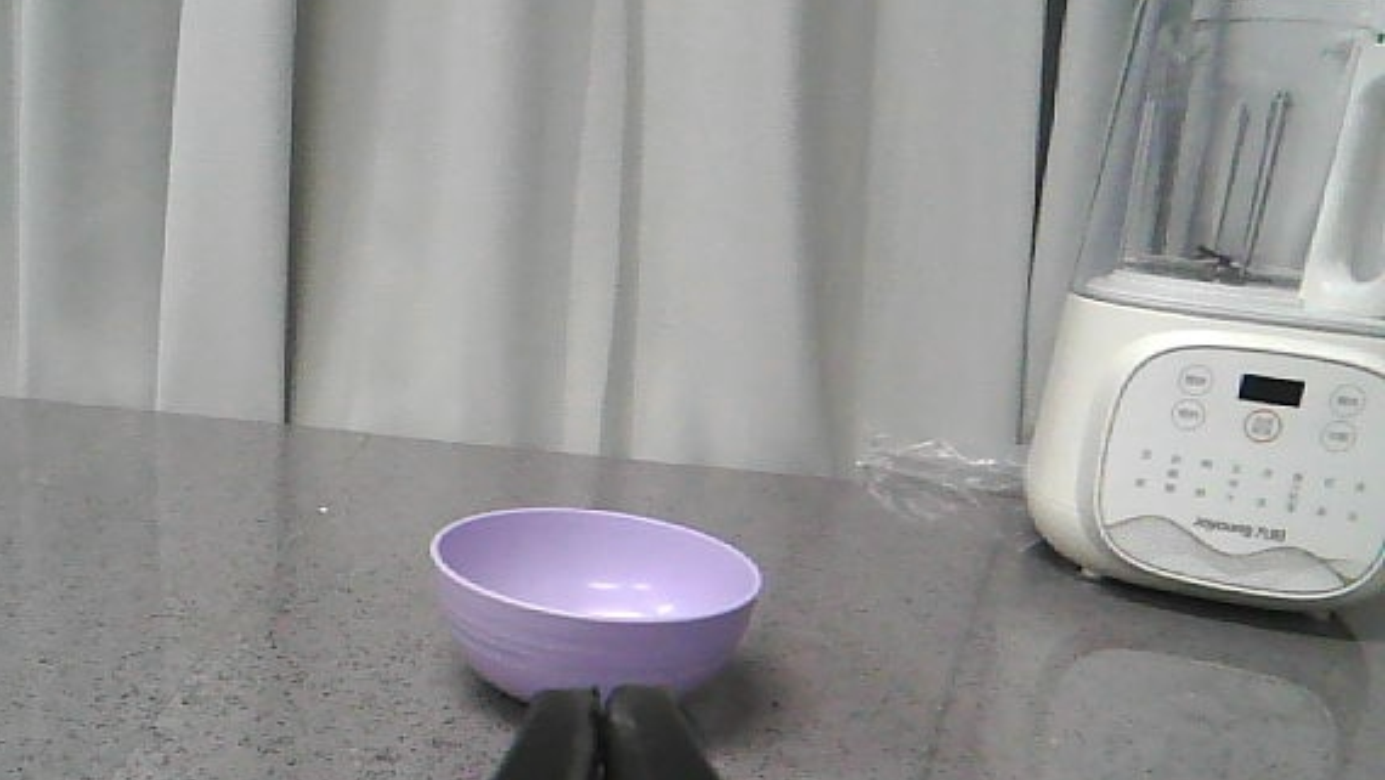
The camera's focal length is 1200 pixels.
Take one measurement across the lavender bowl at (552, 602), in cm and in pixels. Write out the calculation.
Real span ~ 12.5 cm
Edges: (443, 607), (756, 593)
Span in pixels = sqrt((756 - 443)**2 + (607 - 593)**2) = 313 px
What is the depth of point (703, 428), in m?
0.927
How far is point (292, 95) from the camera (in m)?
0.858
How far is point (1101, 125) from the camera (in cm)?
84.9
